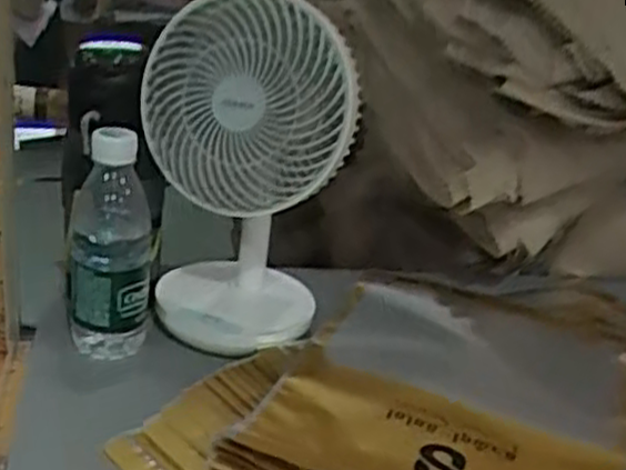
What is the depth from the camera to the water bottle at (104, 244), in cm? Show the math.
Opposite edges: (109, 126), (109, 360)
Physical size across the view ~ 17.8 cm
Size in the image = 360 - 126 = 234 px
Focal length ~ 860 px
Distance = focal length * physical size / size in the image = 860 * 17.8 / 234 = 65.4 cm
